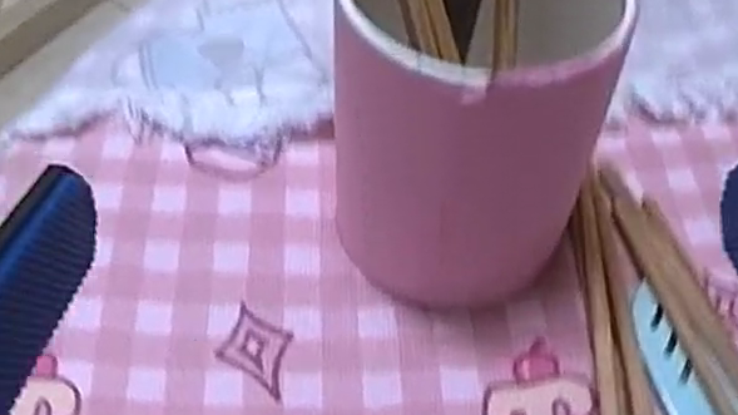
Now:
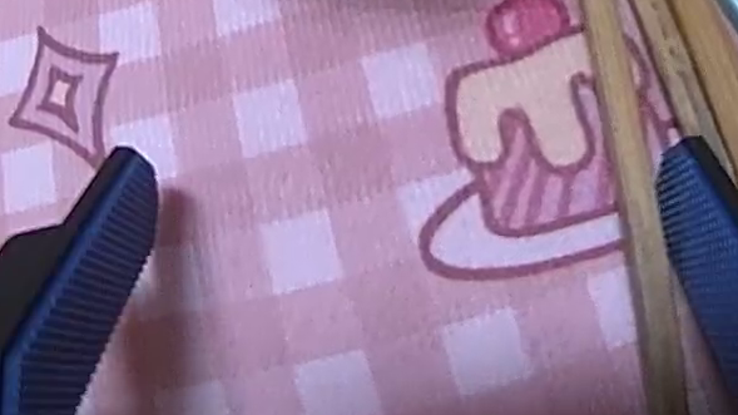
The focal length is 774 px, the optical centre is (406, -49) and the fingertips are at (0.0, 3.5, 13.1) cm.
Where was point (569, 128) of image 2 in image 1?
out of view
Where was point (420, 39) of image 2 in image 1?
[474, 365]
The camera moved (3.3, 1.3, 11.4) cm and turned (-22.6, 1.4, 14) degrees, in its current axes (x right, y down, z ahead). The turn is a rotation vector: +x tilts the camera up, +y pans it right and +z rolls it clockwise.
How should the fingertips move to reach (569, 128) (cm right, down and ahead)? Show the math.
Match in image 1: out of view, so can't triangulate
Depth ≈ 12.7 cm
Right of the camera ≈ 2.8 cm
Down from the camera ≈ 3.0 cm
Offset = (right, down, depth) − fingertips = (2.8, 3.0, 12.7) − (0.0, 3.5, 13.1) = (2.8, -0.5, -0.4) cm
Would closing now pinch that exact spot? maybe
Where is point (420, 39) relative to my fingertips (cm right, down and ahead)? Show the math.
Match in image 1: (474, 365)
Lens distortion: too large to triangulate
Depth ≈ 13.8 cm
Right of the camera = (x − centre x) × depth ÷ focal length = (420 − 406) × 13.8 ÷ 774 = 0.2 cm
Down from the camera = (y − centre y) × depth ÷ focal length = (39 − (-49)) × 13.8 ÷ 774 = 1.6 cm
Offset = (right, down, depth) − fingertips = (0.2, 1.6, 13.8) − (0.0, 3.5, 13.1) = (0.2, -1.9, 0.7) cm
Would closing now pinch that exact spot? maybe
